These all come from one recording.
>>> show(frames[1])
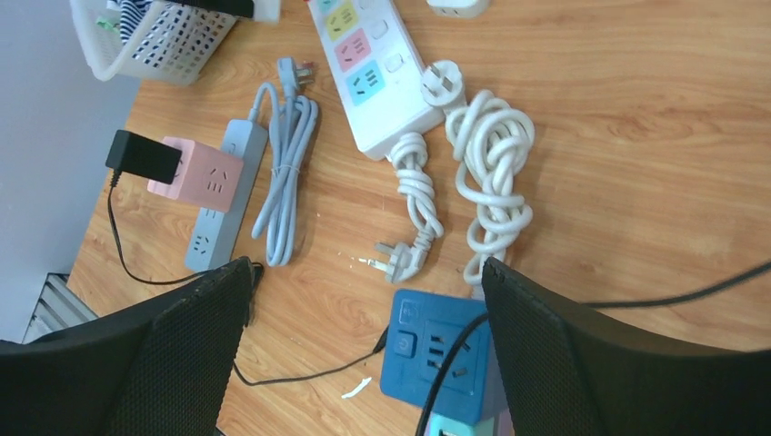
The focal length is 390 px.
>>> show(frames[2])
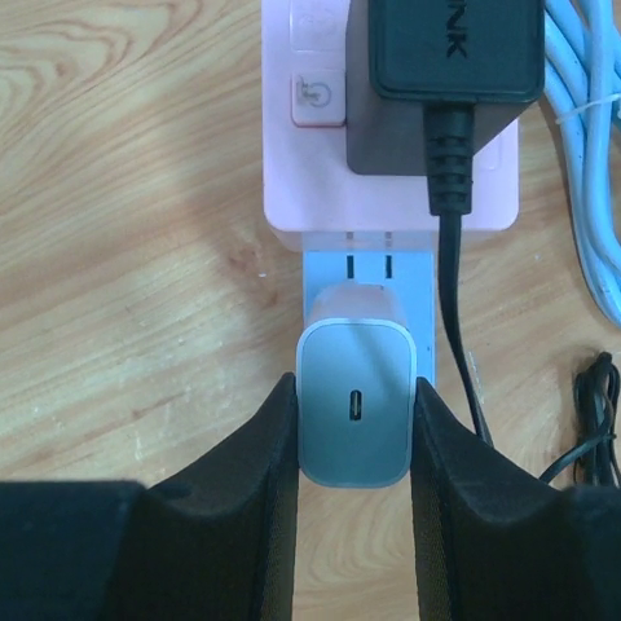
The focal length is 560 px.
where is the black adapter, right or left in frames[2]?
Right.
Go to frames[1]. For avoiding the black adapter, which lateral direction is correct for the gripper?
Right.
